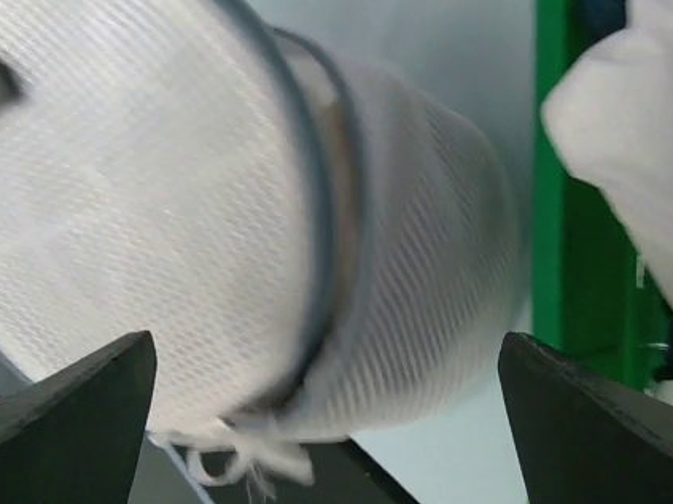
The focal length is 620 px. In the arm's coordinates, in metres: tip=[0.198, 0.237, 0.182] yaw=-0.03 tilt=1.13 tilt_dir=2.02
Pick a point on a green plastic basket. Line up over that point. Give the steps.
Green plastic basket: at (599, 310)
Where the gripper would land: (525, 315)
Offset right in the picture: about 0.016 m
Offset up in the picture: about 0.000 m
Picture right, in the arm's axes = (cos(yaw), sin(yaw)) = (cos(-0.03), sin(-0.03)) = (1.000, -0.030)
Picture up, in the arm's axes = (-sin(yaw), cos(yaw)) = (0.030, 1.000)
Move = offset right * picture right + offset up * picture up = 0.016 * (1.000, -0.030) + 0.000 * (0.030, 1.000) = (0.016, 0.000) m
Target = tip + move = (0.198, 0.237) + (0.016, 0.000) = (0.214, 0.237) m
Distance to move = sqrt(0.016^2 + 0.000^2) = 0.016 m
Lined up before the move (within 0.02 m)? 0.016 < 0.02, so yes
